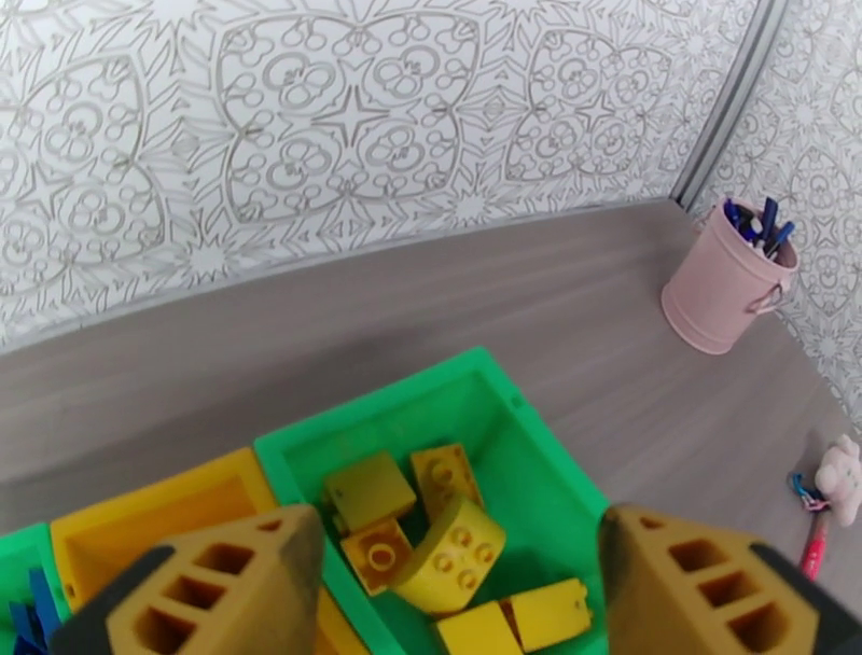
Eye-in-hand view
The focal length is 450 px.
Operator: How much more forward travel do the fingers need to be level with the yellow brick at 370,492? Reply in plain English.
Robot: That'd be 86 millimetres.
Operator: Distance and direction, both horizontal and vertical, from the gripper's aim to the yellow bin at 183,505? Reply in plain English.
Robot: Approximately 117 millimetres left and 60 millimetres down.
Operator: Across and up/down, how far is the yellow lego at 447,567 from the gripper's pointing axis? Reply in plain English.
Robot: To center the yellow lego at 447,567 on the tool axis, the gripper moves 3 millimetres left and 101 millimetres down.
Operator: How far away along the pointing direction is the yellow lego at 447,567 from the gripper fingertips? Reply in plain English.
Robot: Around 50 millimetres forward.
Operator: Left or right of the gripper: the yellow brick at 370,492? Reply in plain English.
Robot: left
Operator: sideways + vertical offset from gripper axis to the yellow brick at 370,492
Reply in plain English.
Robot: The in-plane displacement from the gripper axis to the yellow brick at 370,492 amounts to 41 millimetres left and 89 millimetres down.
